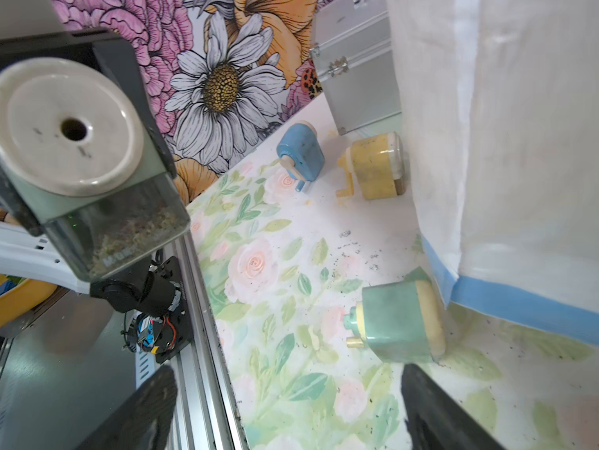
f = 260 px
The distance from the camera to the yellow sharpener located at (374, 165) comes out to 36.4 cm.
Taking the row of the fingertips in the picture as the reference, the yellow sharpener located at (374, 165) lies above it.
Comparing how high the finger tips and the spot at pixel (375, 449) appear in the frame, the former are higher.
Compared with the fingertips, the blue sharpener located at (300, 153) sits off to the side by 1.8 cm to the right.
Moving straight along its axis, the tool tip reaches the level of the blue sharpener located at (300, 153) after 38.7 cm.
